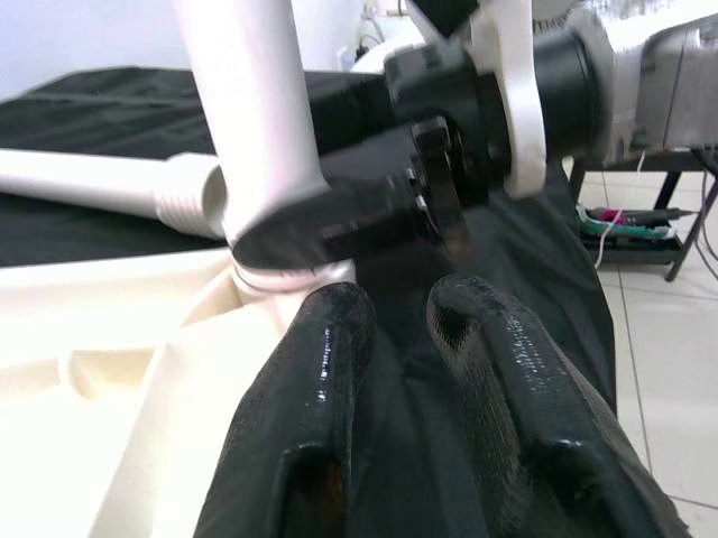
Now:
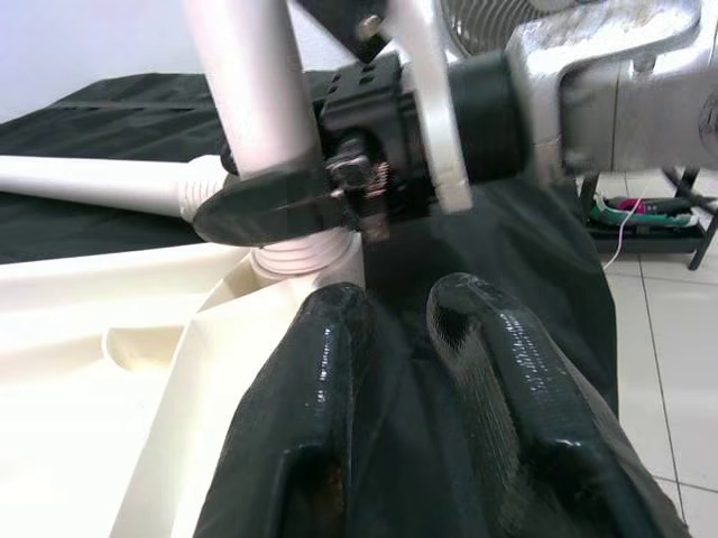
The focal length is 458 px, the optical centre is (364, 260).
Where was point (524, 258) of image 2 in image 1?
[520, 270]
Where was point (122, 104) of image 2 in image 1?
[98, 98]
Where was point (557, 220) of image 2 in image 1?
[552, 231]
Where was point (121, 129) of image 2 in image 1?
[96, 123]
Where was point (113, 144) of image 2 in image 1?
[87, 138]
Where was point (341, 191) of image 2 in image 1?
moved
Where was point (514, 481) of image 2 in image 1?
on the gripper
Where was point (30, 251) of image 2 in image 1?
out of view
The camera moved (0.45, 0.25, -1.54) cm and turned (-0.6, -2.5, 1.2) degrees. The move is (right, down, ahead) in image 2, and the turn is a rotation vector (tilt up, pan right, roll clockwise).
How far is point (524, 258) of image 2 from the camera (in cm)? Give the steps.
Match in image 1: (520, 270)
Lens distortion: small
With the camera's turn undone = (520, 270) rotated by (0.6, 2.5, -1.2) degrees = (543, 262)
Disparity in x = 543 - 524 = 19 px
Pixels from centre = 543 - 364 = 179 px
Depth = (focal length × move right - pixels from centre × move ahead) / disparity = (458 × 0.45 - 179 × (-1.54)) / 19 = (206.1 - (-275.66)) / 19 = 481.76 / 19 = 25.4 cm
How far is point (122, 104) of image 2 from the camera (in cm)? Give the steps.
Match in image 1: (98, 98)
Lens distortion: small
With the camera's turn undone = (98, 98) rotated by (0.6, 2.5, -1.2) degrees = (120, 102)
Disparity in x = 120 - 122 = -2 px, too small to triangulate
Estimated depth ≈ 57.1 cm
